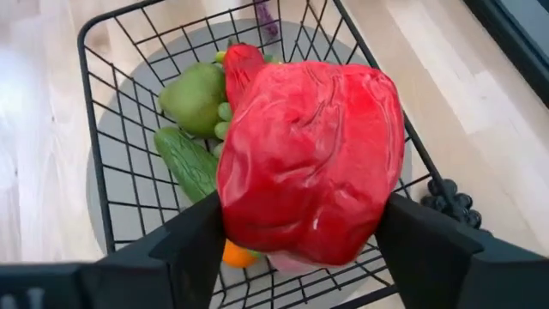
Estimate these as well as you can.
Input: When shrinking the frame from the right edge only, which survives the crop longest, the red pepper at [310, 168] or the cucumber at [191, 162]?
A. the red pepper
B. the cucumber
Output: B
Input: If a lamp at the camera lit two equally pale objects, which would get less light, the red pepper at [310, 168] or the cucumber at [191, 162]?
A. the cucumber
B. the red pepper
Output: A
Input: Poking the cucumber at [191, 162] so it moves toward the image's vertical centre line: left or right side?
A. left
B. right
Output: A
